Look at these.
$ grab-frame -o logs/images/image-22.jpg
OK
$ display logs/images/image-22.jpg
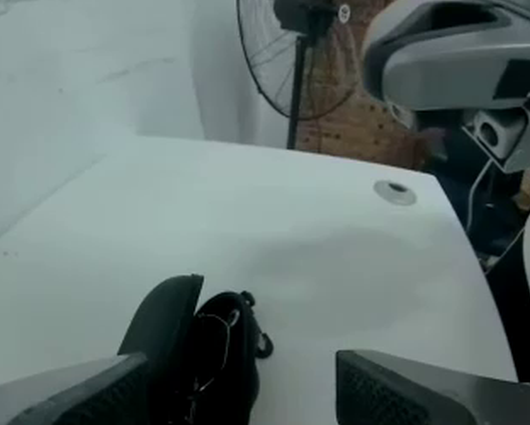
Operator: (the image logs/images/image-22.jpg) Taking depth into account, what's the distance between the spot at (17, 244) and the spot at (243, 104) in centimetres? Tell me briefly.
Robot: Best guess: 110.6 cm.
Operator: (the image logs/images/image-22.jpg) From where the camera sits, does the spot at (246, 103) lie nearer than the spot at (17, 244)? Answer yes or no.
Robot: No.
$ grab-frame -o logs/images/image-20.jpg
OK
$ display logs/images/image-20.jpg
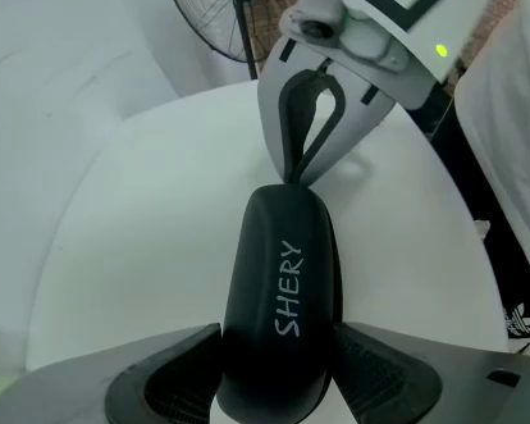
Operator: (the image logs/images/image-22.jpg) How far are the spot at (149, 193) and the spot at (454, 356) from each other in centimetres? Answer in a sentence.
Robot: That's roughly 39.0 cm.
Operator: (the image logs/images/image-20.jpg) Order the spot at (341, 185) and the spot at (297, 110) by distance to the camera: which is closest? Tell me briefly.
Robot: The spot at (297, 110), I think.
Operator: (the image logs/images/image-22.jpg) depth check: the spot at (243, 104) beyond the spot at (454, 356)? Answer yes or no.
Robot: Yes.
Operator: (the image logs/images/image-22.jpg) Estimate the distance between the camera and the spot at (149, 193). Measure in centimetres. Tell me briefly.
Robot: Roughly 33.8 cm from the viewpoint.
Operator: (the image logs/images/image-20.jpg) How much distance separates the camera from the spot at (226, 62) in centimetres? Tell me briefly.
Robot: 122.0 cm from the camera.
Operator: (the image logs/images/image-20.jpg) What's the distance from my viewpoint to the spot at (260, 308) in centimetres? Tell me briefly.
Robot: Maybe 9.9 cm.
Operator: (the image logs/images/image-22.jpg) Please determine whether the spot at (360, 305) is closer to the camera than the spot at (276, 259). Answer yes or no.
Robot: Yes.
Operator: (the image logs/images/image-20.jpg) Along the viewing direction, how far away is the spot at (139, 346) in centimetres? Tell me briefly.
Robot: 6.5 cm.
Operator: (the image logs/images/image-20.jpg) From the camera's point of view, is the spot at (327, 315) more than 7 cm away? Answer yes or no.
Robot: Yes.
